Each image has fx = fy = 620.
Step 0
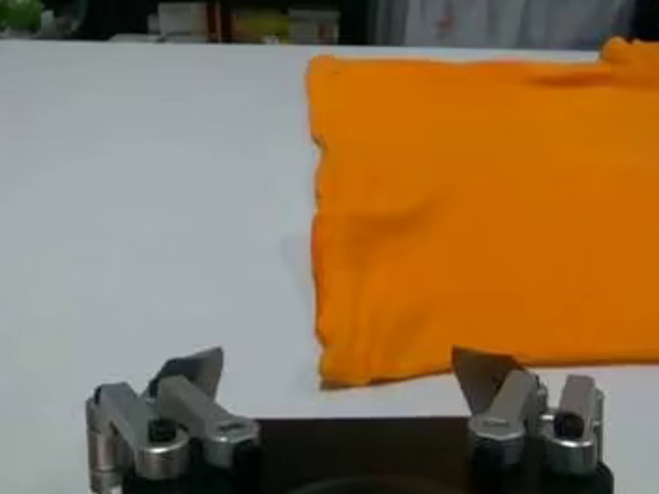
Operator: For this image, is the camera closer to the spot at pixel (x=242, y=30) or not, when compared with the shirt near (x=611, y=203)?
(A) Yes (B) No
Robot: B
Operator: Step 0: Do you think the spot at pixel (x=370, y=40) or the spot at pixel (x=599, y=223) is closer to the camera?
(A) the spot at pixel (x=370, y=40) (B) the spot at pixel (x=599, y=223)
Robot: B
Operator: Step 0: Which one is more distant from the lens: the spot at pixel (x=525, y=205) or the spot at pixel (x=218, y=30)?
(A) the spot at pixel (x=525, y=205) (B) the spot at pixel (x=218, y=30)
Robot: B
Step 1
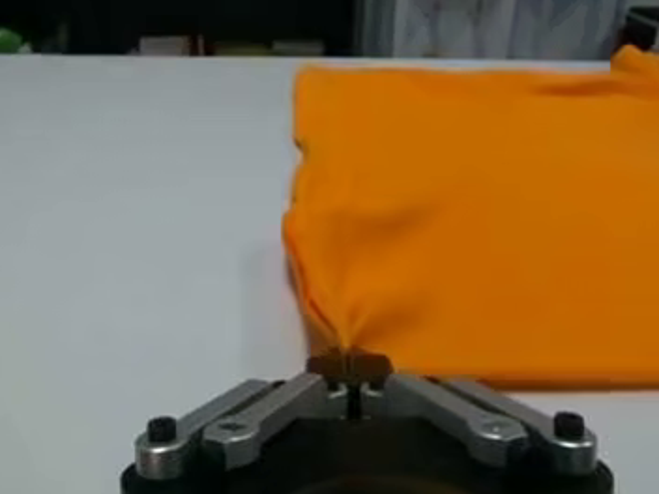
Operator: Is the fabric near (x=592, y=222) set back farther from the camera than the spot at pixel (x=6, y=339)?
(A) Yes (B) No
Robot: A
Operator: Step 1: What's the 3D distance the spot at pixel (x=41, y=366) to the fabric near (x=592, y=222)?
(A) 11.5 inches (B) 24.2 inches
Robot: A
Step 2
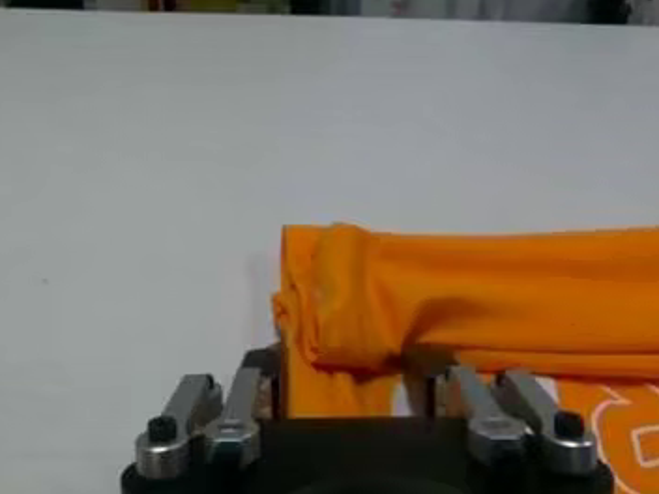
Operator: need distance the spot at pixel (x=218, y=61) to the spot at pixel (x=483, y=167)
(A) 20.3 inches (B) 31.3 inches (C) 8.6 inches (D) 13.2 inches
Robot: C
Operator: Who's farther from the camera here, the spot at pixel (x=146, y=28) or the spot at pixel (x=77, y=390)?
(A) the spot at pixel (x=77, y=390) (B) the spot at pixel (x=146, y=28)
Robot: B
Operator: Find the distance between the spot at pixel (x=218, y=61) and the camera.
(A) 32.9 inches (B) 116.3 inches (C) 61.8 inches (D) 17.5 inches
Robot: D
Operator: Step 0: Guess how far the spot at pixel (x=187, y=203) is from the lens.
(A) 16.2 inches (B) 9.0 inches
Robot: A
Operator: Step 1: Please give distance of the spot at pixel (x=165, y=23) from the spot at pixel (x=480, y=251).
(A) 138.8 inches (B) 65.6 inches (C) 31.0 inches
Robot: B
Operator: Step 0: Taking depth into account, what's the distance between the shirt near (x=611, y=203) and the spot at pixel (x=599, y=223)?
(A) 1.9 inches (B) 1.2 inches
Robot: B
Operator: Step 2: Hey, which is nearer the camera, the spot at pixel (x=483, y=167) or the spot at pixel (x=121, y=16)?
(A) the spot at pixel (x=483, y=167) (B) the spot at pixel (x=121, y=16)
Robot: A
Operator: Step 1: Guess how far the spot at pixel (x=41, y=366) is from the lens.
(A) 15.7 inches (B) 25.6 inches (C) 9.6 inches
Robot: C
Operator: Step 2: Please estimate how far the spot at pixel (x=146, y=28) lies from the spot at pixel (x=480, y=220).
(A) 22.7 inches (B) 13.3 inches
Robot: B
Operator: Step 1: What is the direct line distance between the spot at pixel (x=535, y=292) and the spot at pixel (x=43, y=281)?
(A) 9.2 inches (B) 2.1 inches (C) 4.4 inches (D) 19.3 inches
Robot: A
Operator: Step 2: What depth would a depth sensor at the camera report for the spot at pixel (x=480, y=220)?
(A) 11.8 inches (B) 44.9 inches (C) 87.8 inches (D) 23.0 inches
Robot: A
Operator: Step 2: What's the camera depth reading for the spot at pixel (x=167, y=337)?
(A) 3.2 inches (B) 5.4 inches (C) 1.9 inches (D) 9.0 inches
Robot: D
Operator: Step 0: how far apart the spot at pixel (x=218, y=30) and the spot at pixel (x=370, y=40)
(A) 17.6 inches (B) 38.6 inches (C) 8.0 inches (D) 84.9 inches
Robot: A
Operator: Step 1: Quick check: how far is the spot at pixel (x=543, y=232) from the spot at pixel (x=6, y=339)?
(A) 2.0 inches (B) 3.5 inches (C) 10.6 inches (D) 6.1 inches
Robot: C
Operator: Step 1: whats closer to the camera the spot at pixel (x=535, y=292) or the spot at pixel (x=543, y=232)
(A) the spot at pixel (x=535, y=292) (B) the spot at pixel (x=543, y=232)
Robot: A
